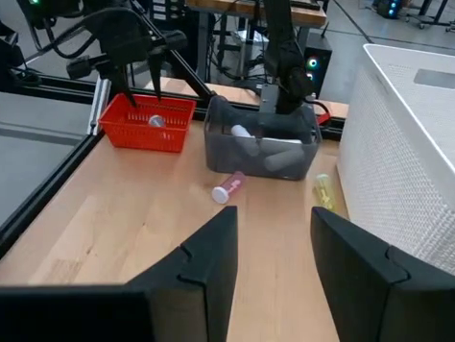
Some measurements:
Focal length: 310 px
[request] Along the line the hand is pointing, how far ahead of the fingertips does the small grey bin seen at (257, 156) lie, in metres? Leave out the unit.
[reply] 0.379
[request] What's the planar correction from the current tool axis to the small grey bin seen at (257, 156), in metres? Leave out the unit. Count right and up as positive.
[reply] [0.002, -0.101]
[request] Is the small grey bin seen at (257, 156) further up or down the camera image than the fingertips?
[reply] up
